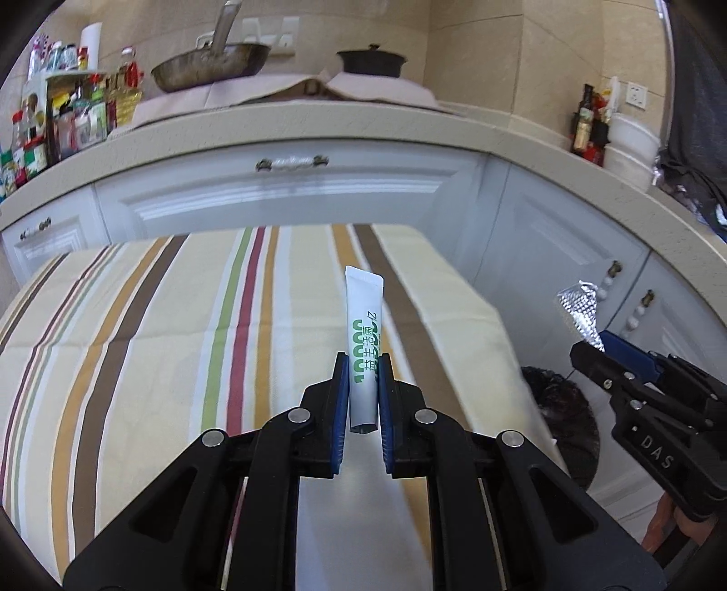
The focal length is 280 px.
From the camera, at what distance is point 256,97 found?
1.205 ft

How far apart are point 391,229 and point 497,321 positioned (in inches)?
8.45

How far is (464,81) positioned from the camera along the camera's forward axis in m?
0.65

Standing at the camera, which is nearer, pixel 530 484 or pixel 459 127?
pixel 530 484

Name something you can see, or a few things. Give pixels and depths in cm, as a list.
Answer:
- counter (318,123): 38.2 cm
- striped tablecloth (182,346): 20.9 cm
- wrapper (580,314): 14.3 cm

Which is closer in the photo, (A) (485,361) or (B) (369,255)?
(A) (485,361)

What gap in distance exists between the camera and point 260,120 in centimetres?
34.9

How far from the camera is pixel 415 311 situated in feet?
0.89

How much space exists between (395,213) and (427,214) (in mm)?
80

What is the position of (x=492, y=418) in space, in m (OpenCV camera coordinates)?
(0.096, 0.094, 0.181)

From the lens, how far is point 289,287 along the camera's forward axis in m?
0.28

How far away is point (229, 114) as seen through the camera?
32.5 centimetres

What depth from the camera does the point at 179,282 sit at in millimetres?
278

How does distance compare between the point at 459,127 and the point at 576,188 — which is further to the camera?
the point at 459,127

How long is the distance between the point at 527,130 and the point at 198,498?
33.03 inches

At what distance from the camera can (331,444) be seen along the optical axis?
0.232 feet

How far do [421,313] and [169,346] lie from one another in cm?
24.2

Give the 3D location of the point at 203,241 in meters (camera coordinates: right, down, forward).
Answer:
(-0.233, -0.076, 0.354)
